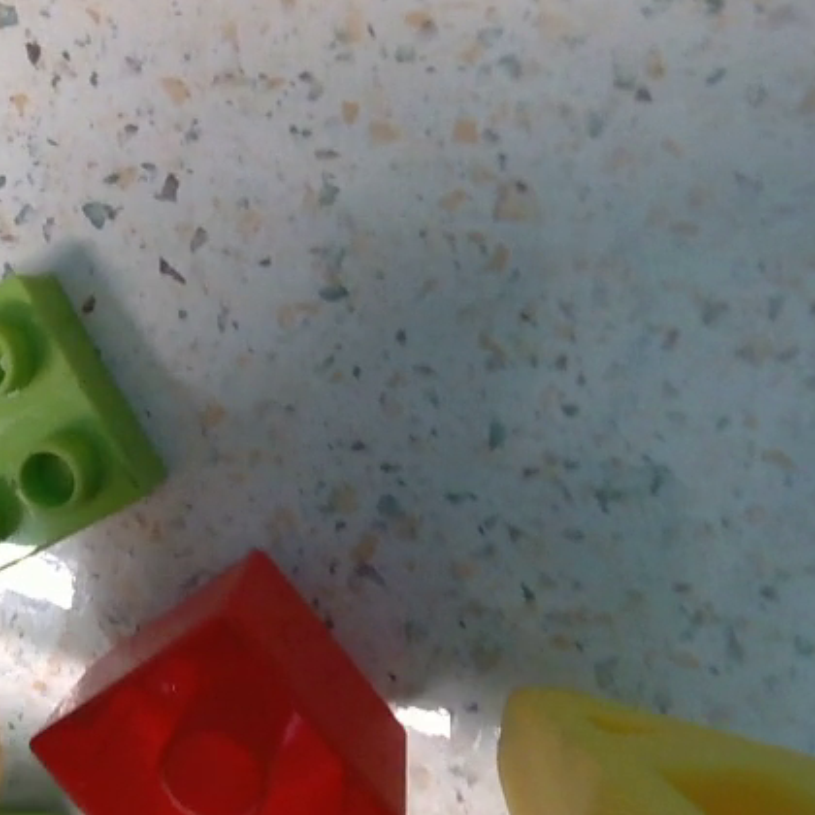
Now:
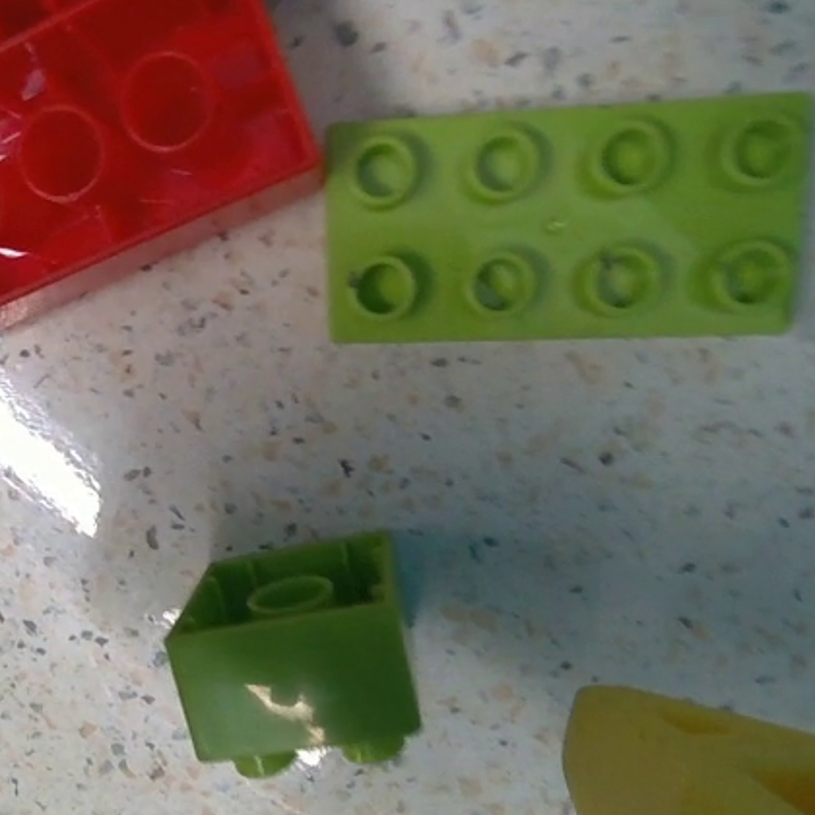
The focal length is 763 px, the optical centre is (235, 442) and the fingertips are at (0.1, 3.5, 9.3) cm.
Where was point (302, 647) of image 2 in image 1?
out of view
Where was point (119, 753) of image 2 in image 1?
out of view
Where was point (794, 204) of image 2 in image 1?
[56, 392]
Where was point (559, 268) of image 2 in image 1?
out of view
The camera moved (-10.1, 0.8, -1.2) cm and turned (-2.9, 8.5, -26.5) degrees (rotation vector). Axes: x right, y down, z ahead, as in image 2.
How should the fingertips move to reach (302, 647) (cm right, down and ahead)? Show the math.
In image 1: out of view, so can't triangulate
Estimated depth ≈ 9.9 cm
Right of the camera = (x − centre x) × depth ÷ focal length = (302 − 235) × 9.9 ÷ 763 = 0.9 cm
Down from the camera = (y − centre y) × depth ÷ focal length = (647 − 442) × 9.9 ÷ 763 = 2.7 cm
Offset = (right, down, depth) − fingertips = (0.9, 2.7, 9.9) − (0.1, 3.5, 9.3) = (0.8, -0.8, 0.6) cm
Between the fingers? maybe
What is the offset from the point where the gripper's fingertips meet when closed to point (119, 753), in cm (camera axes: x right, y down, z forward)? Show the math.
In image 1: out of view, so can't triangulate
Estimated depth ≈ 14.1 cm
Right of the camera = (x − centre x) × depth ÷ focal length = (119 − 235) × 14.1 ÷ 763 = -2.1 cm
Down from the camera = (y − centre y) × depth ÷ focal length = (753 − 442) × 14.1 ÷ 763 = 5.7 cm
Offset = (right, down, depth) − fingertips = (-2.1, 5.7, 14.1) − (0.1, 3.5, 9.3) = (-2.2, 2.2, 4.8) cm
Between the fingers? no
